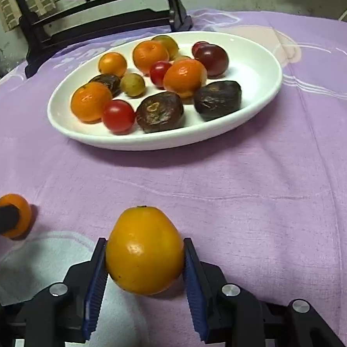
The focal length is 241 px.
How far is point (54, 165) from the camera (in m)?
0.221
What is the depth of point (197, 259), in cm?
9.8
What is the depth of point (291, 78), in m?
0.212
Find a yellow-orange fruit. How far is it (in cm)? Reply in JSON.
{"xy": [144, 255], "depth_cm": 9.9}
